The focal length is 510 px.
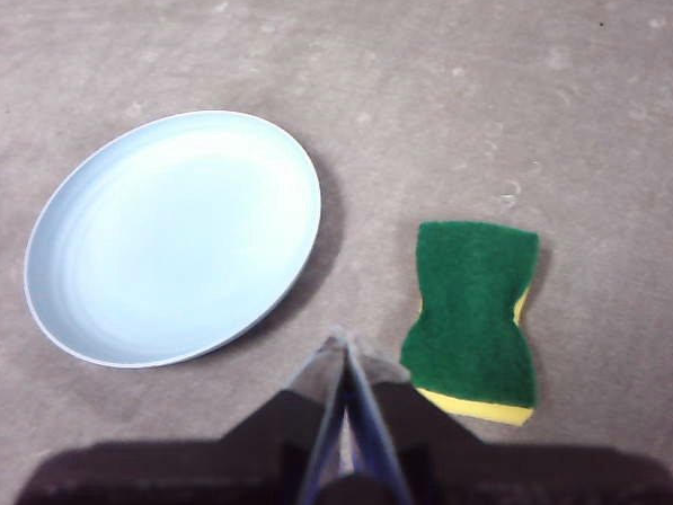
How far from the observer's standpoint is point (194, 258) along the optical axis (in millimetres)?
343

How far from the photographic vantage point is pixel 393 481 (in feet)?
0.253

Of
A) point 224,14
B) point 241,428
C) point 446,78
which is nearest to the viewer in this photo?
point 241,428

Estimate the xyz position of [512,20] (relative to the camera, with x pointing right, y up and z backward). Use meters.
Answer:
(0.148, 0.196, -0.425)

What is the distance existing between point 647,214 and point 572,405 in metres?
0.133

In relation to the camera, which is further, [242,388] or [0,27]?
[0,27]

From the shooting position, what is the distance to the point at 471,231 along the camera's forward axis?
28.2 cm

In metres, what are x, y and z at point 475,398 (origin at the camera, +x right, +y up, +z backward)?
(0.066, -0.070, -0.243)

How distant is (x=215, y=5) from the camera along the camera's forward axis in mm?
509

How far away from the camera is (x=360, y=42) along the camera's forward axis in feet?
1.454

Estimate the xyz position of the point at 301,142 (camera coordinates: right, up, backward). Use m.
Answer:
(-0.027, 0.085, -0.392)

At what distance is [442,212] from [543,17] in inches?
8.44

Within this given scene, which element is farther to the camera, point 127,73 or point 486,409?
point 127,73

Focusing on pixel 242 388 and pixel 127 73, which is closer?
pixel 242 388

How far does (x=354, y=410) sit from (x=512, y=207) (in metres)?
0.254

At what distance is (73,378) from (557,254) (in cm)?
30.5

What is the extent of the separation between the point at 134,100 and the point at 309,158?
18.1 cm

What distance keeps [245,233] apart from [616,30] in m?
0.331

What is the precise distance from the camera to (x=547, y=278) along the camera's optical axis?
301mm

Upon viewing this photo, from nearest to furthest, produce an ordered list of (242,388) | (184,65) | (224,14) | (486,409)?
(486,409), (242,388), (184,65), (224,14)

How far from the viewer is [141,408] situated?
0.301m

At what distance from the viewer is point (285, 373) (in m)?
0.298

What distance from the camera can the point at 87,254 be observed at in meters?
0.355
